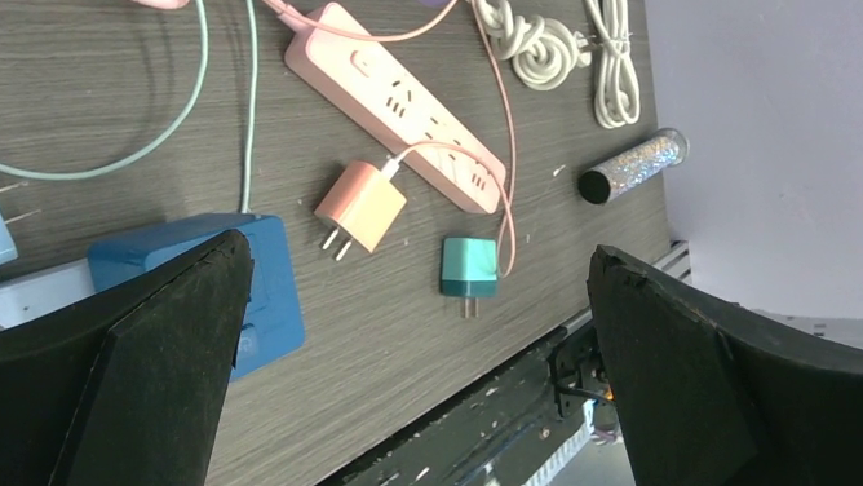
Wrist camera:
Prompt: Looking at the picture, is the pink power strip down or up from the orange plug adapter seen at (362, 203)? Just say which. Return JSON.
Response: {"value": "up"}

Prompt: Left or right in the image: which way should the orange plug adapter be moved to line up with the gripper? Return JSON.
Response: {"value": "right"}

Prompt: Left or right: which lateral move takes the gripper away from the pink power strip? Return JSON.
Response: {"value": "right"}

